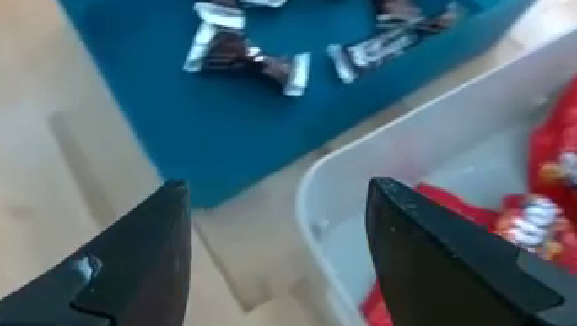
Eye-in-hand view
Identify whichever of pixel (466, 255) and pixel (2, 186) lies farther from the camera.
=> Pixel (2, 186).
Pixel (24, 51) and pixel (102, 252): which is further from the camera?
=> Pixel (24, 51).
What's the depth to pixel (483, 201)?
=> 29.9 centimeters.
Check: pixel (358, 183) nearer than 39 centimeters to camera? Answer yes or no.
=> Yes.
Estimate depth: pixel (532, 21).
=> 36.3 centimeters.
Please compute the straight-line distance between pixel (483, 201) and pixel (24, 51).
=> 28.3 centimeters.
